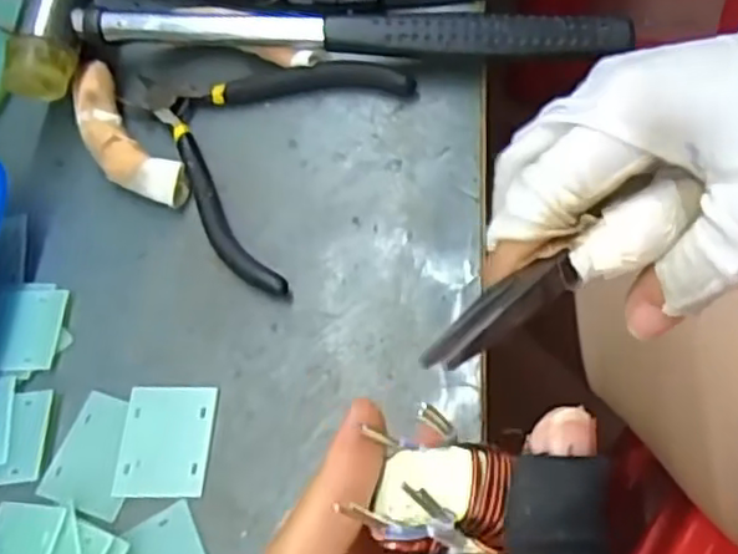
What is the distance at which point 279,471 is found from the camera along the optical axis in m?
0.275

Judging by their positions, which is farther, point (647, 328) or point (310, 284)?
point (310, 284)

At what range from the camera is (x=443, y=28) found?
30.8 centimetres

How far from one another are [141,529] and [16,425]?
5.8 cm

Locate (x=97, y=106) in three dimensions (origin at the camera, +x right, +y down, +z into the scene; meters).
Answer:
(-0.106, -0.070, 0.327)

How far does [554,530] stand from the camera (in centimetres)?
17.7

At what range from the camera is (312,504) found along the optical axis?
0.636 ft

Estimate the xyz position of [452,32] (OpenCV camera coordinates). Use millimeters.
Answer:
(34, -99, 307)

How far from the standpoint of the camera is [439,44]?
0.310m

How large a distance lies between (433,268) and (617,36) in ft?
0.396

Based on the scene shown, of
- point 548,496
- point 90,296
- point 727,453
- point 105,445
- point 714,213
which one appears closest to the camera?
point 548,496

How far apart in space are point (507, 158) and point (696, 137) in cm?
6.5

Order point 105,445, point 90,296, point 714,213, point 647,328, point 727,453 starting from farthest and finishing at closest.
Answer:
point 727,453, point 90,296, point 105,445, point 647,328, point 714,213

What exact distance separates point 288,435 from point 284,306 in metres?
0.046

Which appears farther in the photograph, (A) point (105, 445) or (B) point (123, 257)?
(B) point (123, 257)

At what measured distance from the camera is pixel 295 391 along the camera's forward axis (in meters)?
0.283

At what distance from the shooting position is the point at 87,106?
0.328m

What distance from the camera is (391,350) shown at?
283 millimetres

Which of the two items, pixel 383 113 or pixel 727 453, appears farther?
pixel 727 453

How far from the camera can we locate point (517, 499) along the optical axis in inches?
7.19

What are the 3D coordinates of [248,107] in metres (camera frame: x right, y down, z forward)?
(-0.050, -0.072, 0.335)

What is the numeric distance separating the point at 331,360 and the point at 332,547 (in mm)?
101

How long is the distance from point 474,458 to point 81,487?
0.149 m
